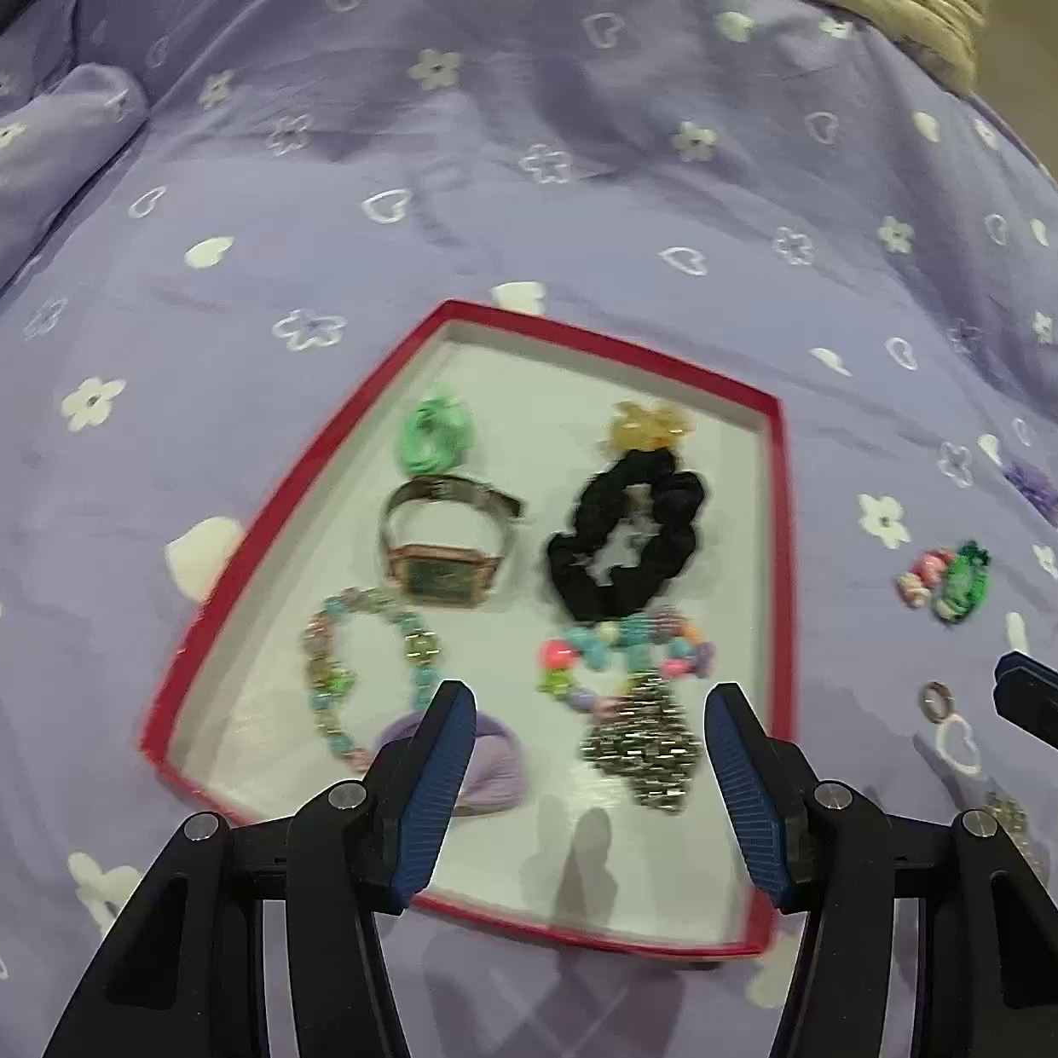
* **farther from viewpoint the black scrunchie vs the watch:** The black scrunchie.
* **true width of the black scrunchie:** 5cm.
